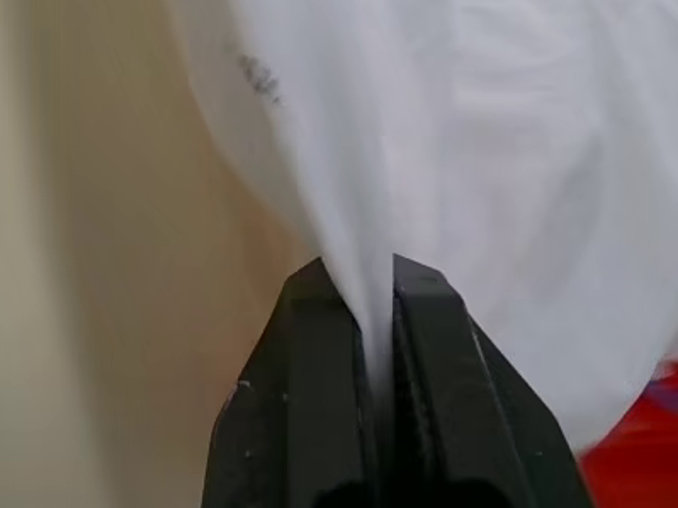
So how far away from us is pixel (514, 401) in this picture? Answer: 2.7 inches or so.
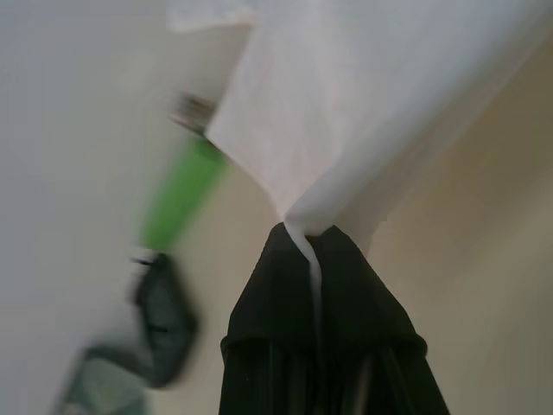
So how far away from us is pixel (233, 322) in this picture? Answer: 2.4 inches or so.
